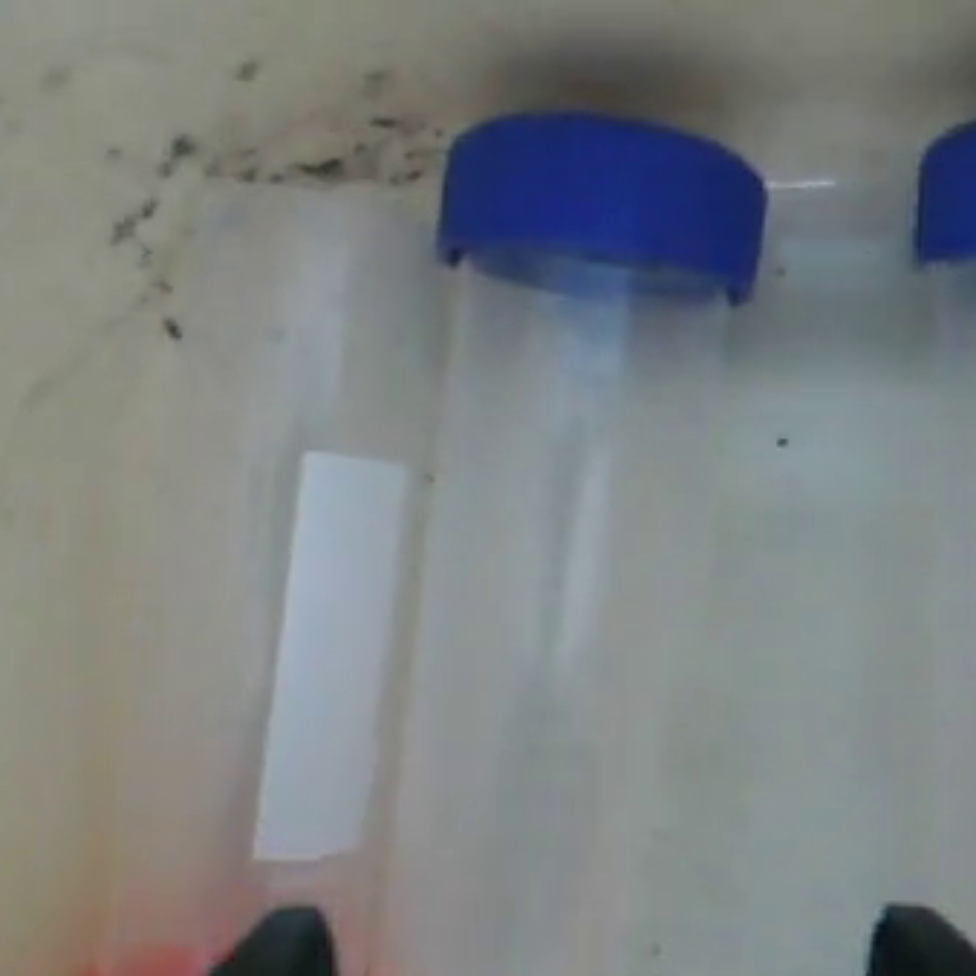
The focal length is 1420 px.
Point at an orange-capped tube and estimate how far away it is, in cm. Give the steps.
Pixel: (313, 662)
Opposite edges: (119, 634), (404, 663)
Apparent size = sqrt((404 - 119)^2 + (663 - 634)^2) = 286 px
True size ≈ 3.3 cm
Distance = focal length * true size / apparent size = 1420 * 3.3 / 286 = 16.4 cm
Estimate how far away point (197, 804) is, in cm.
17.0
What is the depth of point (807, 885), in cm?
16.2
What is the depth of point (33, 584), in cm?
15.6
